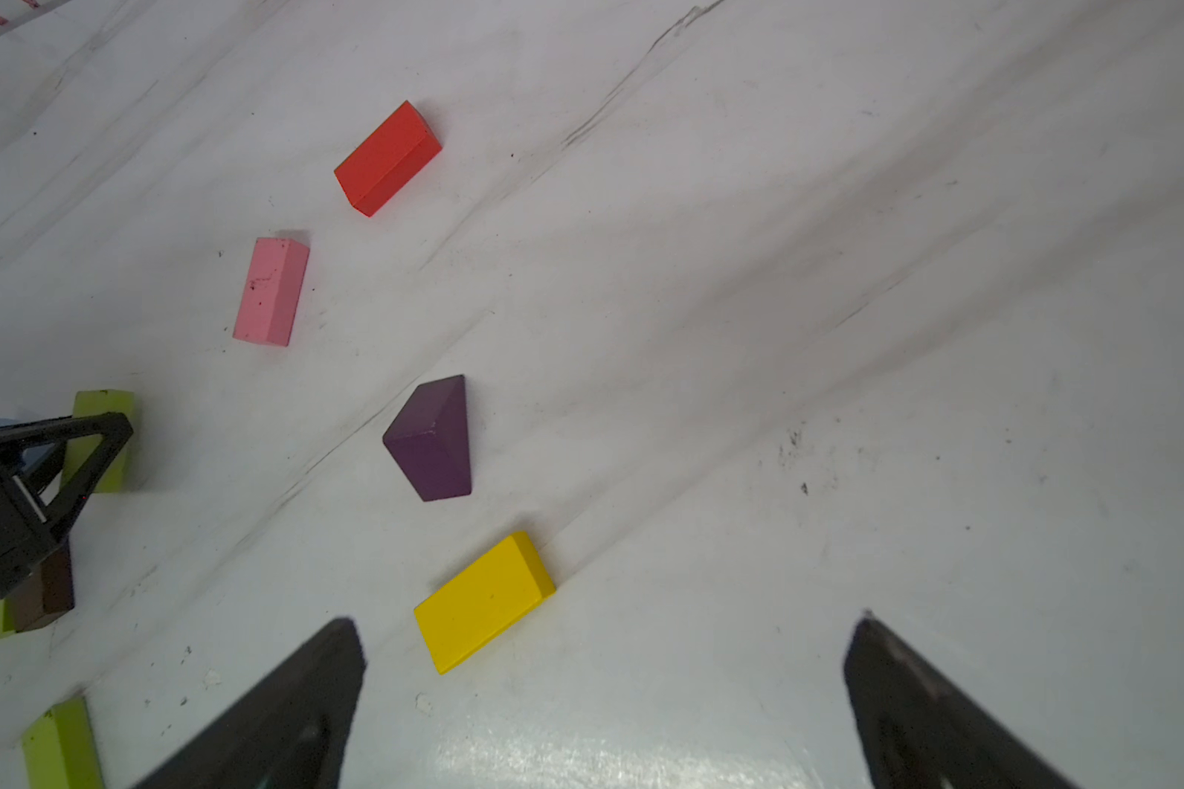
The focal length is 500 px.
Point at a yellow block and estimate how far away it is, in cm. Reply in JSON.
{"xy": [491, 595], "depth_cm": 22.1}
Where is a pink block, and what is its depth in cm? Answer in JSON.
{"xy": [278, 257], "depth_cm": 30.0}
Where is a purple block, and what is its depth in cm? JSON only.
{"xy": [427, 436], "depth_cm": 23.0}
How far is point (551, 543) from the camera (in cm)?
23.3
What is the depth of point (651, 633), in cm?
21.3
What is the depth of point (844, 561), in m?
0.196
